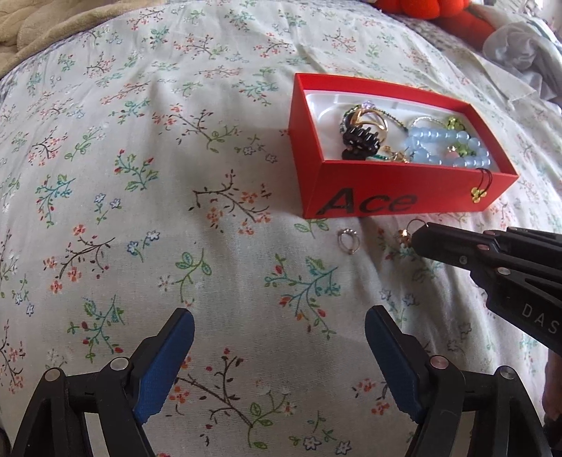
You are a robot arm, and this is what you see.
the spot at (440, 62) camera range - 13.4 in
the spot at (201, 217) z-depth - 6.3 in
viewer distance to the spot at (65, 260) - 5.2 in
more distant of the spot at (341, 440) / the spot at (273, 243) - the spot at (273, 243)
